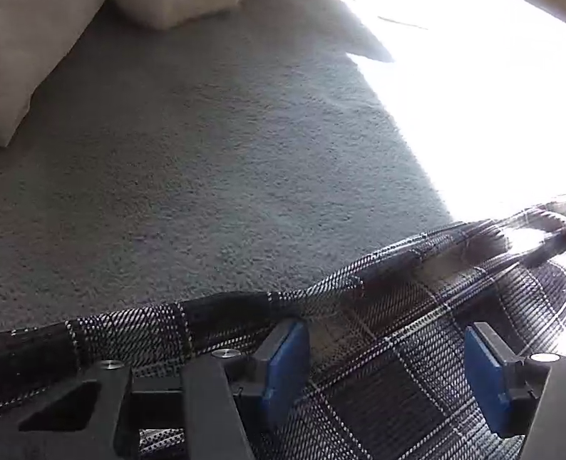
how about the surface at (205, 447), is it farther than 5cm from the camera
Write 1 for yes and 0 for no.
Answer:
1
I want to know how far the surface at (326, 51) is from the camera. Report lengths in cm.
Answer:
32.6
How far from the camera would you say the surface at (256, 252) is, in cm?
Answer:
18.3
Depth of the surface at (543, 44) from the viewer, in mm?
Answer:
688
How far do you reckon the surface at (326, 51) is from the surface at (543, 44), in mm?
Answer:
531
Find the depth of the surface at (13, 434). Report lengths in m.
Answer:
0.074
